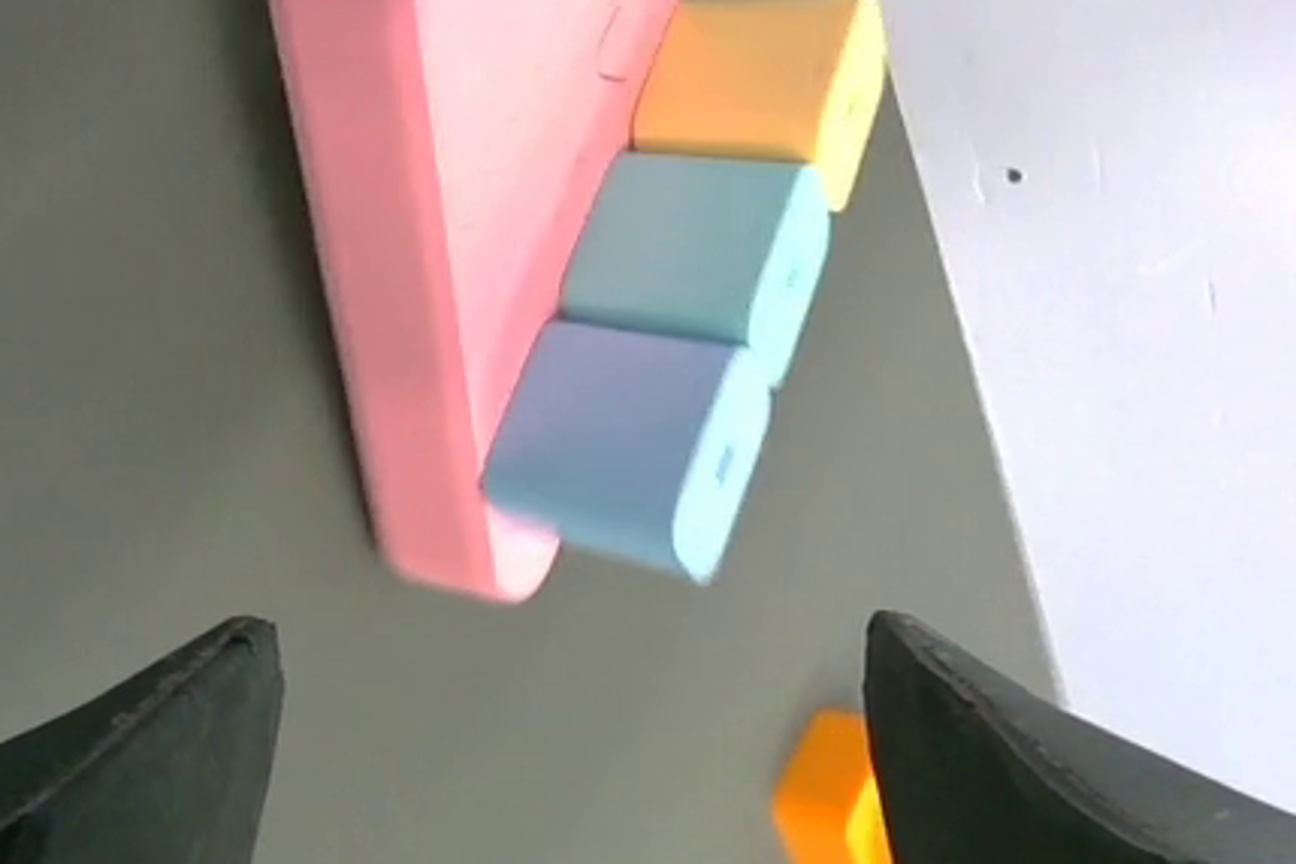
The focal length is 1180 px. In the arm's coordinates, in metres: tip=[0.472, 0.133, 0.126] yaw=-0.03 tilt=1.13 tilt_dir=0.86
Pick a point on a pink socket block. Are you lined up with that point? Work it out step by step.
Pink socket block: pixel (466, 64)
Where the gripper would land if lowered vertically: (127, 569)
Error right in the image ≈ 0.030 m
Error up in the image ≈ 0.085 m
Image right, in the arm's axes = (cos(yaw), sin(yaw)) = (cos(-0.03), sin(-0.03)) = (1.000, -0.030)
Image up, in the arm's axes = (-sin(yaw), cos(yaw)) = (0.030, 1.000)
Move = error right * image right + error up * image up = 0.030 * (1.000, -0.030) + 0.085 * (0.030, 1.000) = (0.033, 0.084) m
Goal = tip + move = (0.472, 0.133) + (0.033, 0.084) = (0.505, 0.217) m
Distance to move = sqrt(0.033^2 + 0.084^2) = 0.090 m
Lined up (within 0.02 m)? 0.090 >= 0.02, so no
